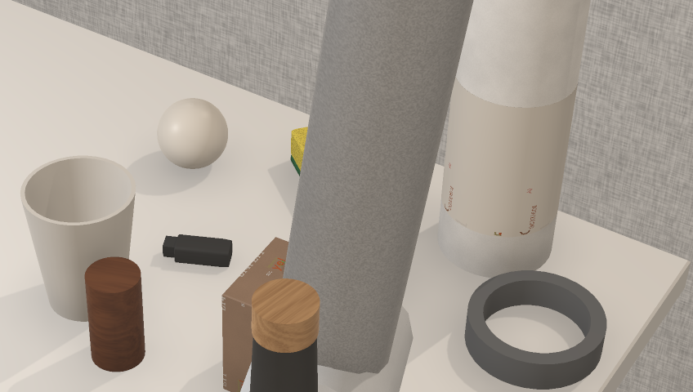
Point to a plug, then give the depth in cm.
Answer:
(198, 250), 114.8 cm

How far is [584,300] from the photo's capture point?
1.107 m

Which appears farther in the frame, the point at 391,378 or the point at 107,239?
the point at 107,239

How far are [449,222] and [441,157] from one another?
0.537m

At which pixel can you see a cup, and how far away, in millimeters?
(77, 242), 1047 millimeters

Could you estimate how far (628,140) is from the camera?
154.5 cm

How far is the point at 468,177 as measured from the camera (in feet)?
3.659

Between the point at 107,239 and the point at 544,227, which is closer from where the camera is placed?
the point at 107,239

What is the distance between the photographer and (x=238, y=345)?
102.4cm

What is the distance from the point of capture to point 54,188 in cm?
109.8

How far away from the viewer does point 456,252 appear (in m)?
1.162

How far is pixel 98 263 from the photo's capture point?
3.428ft

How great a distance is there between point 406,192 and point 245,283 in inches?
9.12

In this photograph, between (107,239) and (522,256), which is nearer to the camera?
(107,239)

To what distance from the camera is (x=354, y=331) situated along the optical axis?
867 mm

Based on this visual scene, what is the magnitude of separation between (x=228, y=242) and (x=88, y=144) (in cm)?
18.6

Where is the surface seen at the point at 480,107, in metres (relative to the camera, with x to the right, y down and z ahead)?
(0.093, -0.061, 1.075)

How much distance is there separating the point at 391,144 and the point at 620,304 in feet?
1.357

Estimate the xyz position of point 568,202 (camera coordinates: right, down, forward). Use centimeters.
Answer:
(23.3, 0.6, 162.7)
